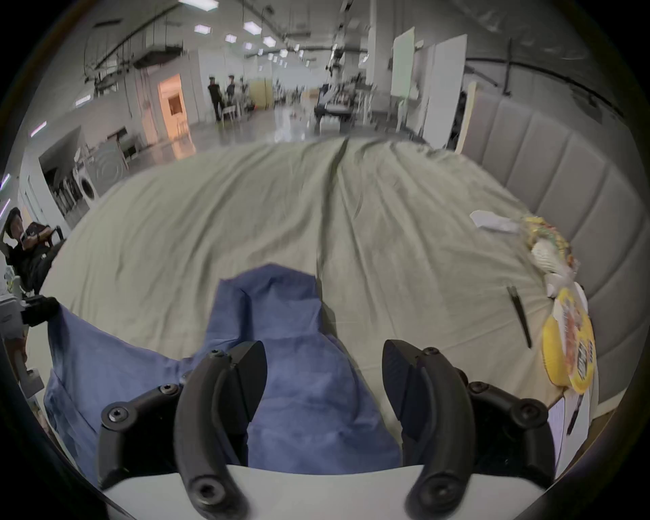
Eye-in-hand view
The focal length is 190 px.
From the viewpoint of this photo, the point at (211,138) is 3.075 m away.
Measured from the camera, the point at (271,102) is 5.039 m away.
The estimated distance from the point at (211,138) to the point at (387,260) is 4.578 m.
In this image, the depth of the point at (208,332) is roughly 0.167 m.
The 3D distance between the point at (189,202) and the point at (317,178) comes to 0.302 m.
